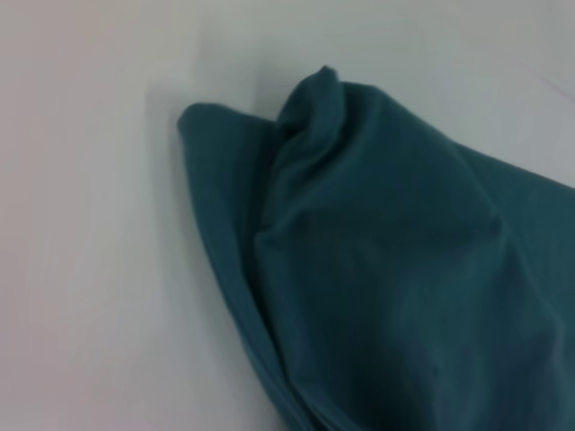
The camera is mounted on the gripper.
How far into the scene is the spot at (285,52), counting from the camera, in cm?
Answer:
27.0 cm
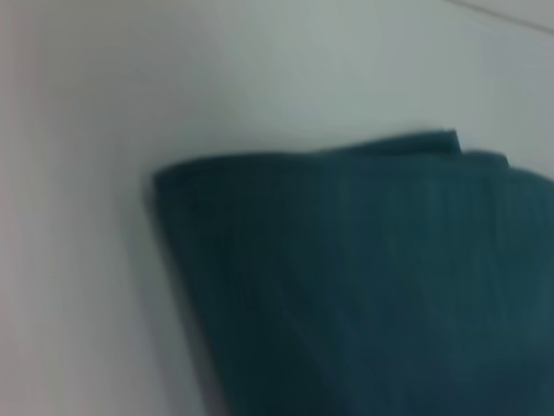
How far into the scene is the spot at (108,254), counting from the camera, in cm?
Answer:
24.9 cm
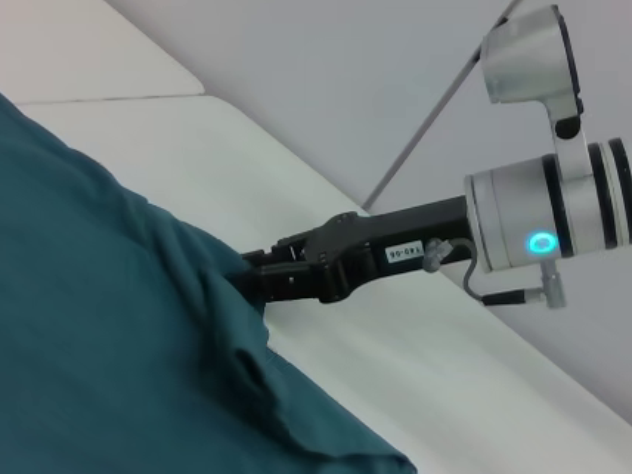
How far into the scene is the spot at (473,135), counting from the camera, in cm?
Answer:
78.1 cm
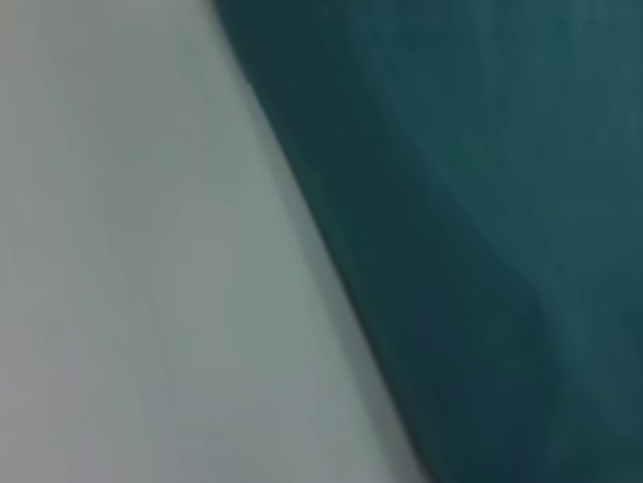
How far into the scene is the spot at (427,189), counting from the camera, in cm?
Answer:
27.5 cm
